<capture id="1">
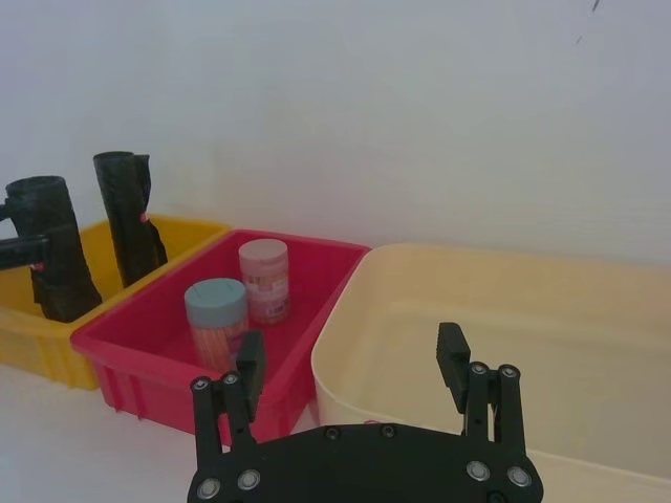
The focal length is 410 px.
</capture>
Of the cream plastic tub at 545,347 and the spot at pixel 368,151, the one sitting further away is the spot at pixel 368,151.
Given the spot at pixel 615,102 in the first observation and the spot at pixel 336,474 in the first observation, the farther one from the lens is the spot at pixel 615,102 in the first observation.
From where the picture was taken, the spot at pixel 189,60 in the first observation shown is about 500 mm away.
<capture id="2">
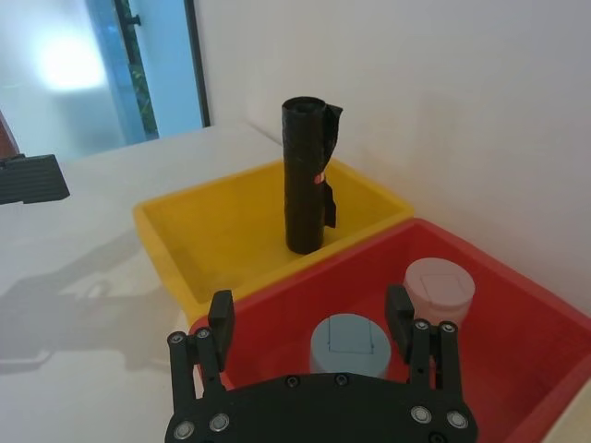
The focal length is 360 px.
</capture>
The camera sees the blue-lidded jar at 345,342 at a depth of 221 mm.
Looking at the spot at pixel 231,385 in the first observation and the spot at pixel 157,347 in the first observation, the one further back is the spot at pixel 157,347 in the first observation.
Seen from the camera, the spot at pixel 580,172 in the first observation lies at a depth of 413 mm.
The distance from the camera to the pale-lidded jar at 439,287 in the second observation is 257 mm.
